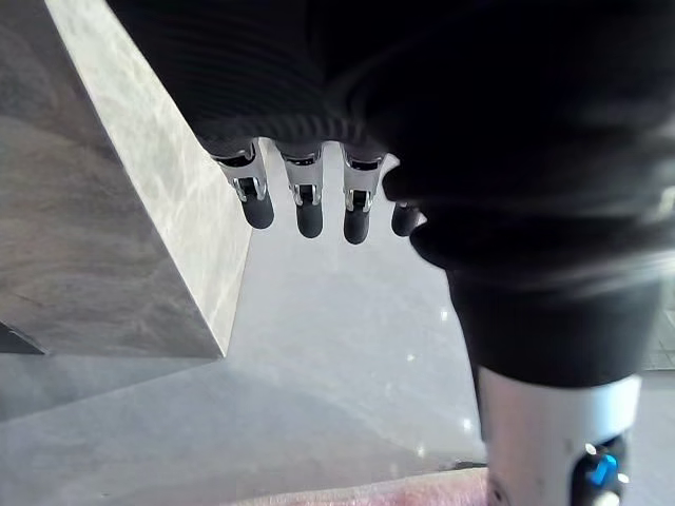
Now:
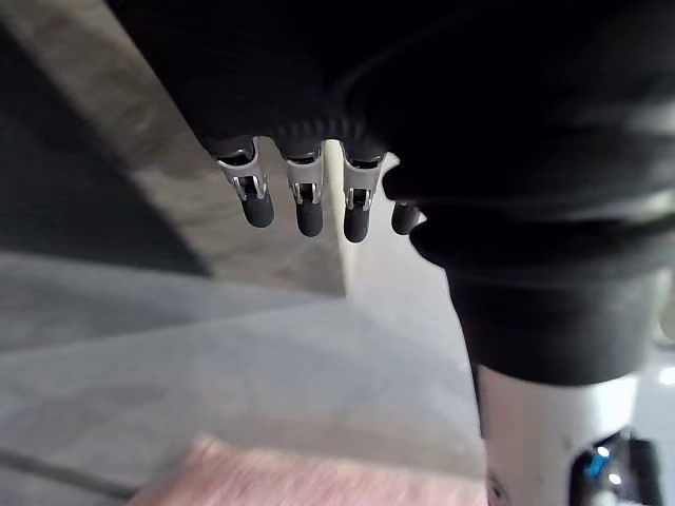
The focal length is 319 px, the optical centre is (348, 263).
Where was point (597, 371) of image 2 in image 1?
on the gripper
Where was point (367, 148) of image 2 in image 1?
on the gripper
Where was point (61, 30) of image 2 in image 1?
out of view
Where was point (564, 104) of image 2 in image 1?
on the gripper
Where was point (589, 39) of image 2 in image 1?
on the gripper
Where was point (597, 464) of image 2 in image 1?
on the gripper
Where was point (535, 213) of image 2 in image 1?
on the gripper
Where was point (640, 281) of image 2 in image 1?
on the gripper
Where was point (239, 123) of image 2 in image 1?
on the gripper
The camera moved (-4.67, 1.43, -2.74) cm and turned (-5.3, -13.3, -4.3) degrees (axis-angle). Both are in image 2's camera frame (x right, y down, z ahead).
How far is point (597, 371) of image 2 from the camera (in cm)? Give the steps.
Match in image 1: it moves with the camera, so can't triangulate
Estimated depth ≈ 5.0 cm
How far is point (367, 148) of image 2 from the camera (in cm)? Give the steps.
Match in image 1: it moves with the camera, so can't triangulate
Estimated depth ≈ 8.5 cm
